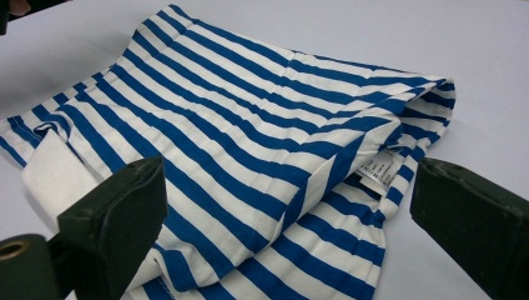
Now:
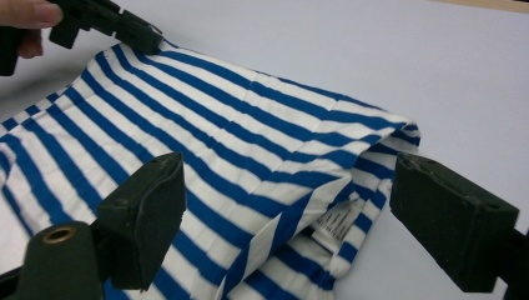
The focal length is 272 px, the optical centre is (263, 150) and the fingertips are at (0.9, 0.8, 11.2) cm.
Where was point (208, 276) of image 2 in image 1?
[269, 212]
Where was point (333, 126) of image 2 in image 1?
[373, 89]
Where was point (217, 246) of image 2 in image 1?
[276, 186]
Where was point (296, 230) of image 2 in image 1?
[349, 170]
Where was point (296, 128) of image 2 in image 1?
[336, 94]
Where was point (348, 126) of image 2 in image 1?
[388, 87]
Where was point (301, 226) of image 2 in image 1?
[354, 167]
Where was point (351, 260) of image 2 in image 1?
[398, 203]
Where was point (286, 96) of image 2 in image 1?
[324, 70]
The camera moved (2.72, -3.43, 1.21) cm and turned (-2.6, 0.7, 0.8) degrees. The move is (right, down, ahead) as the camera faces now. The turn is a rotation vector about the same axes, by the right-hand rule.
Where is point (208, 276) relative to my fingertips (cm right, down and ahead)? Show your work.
In image 1: (269, 212)
Lens distortion: small
With the camera's turn undone = (269, 212) rotated by (2.6, -0.7, -0.8) degrees = (266, 199)
Disparity in y = 199 − 276 = -77 px
Pixels from centre = 199 − 150 = 49 px
Depth = (focal length × move down − pixels from centre × move ahead) ÷ disparity = (272 × (-3.43) − 49 × 1.21) ÷ (-77) = (-932.96 − 59.29) ÷ (-77) = -992.25 ÷ (-77) = 12.9 cm
Right of the camera = (x − centre x) × depth ÷ focal length = (208 − 263) × 12.9 ÷ 272 = -2.6 cm
Down from the camera = (y − centre y) × depth ÷ focal length = (276 − 150) × 12.9 ÷ 272 = 6.0 cm
From the fingertips = (right, down, depth) − fingertips = (-2.6, 6.0, 12.9) − (0.9, 0.8, 11.2) = (-3.5, 5.2, 1.7) cm
Between the fingers? no
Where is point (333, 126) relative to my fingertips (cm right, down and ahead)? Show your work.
In image 1: (373, 89)
Lens distortion: small
With the camera's turn undone = (373, 89) rotated by (2.6, -0.7, -0.8) degrees = (369, 75)
Disparity in y = 75 − 126 = -51 px
Pixels from centre = 75 − 150 = -75 px
Depth = (focal length × move down − pixels from centre × move ahead) ÷ disparity = (272 × (-3.43) − (-75) × 1.21) ÷ (-51) = (-932.96 − (-90.75)) ÷ (-51) = -842.21 ÷ (-51) = 16.5 cm
Right of the camera = (x − centre x) × depth ÷ focal length = (333 − 263) × 16.5 ÷ 272 = 4.2 cm
Down from the camera = (y − centre y) × depth ÷ focal length = (126 − 150) × 16.5 ÷ 272 = -1.5 cm
From the fingertips = (right, down, depth) − fingertips = (4.2, -1.5, 16.5) − (0.9, 0.8, 11.2) = (3.3, -2.3, 5.3) cm
Between the fingers? no
